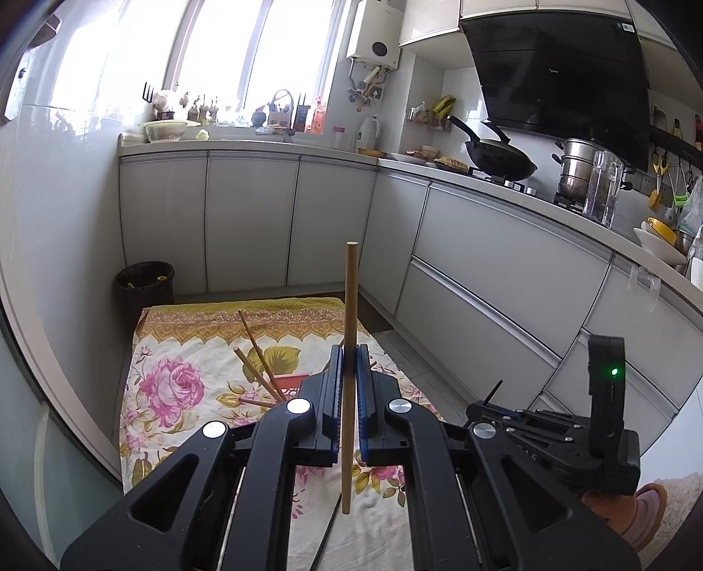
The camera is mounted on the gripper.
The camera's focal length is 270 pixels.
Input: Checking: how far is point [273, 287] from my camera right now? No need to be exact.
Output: 133 centimeters
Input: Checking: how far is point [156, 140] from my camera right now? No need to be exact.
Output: 87 centimeters
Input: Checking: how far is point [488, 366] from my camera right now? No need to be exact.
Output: 81 centimeters
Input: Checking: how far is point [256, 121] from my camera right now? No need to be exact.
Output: 136 centimeters
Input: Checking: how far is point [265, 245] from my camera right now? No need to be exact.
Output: 120 centimeters
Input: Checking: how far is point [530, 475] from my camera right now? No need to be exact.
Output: 4 centimeters
